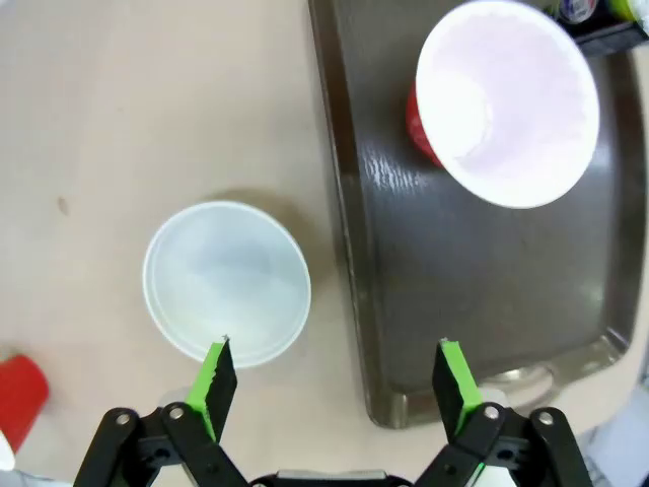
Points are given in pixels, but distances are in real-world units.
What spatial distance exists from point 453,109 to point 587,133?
0.11 meters

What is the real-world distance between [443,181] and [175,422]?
23.3cm

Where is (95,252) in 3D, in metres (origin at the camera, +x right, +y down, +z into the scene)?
(-0.195, 0.001, 0.270)

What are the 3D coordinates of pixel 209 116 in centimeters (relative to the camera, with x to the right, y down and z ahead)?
(-8.4, -9.8, 24.5)

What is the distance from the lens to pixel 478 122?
240 mm

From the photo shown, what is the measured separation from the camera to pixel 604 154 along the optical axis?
252 millimetres

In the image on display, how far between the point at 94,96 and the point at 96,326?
0.662 feet

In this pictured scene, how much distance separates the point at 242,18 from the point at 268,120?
8.2 centimetres

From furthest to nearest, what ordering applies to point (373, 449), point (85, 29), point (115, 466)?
point (373, 449) → point (85, 29) → point (115, 466)

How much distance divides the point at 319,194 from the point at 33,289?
29.3cm

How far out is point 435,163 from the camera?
0.25 m

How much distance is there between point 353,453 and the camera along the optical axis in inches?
12.84

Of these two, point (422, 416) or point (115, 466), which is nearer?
point (115, 466)

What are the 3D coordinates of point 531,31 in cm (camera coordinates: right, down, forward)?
(10.1, -10.7, 13.6)

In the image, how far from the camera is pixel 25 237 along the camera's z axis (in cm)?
26.5

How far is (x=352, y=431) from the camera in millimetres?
318

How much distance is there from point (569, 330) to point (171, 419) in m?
0.34

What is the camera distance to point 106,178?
0.833 feet

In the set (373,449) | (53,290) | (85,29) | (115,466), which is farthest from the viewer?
(373,449)

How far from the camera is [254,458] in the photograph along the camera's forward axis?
0.33m

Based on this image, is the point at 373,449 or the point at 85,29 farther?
the point at 373,449

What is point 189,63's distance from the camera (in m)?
0.23

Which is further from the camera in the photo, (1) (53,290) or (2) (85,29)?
(1) (53,290)
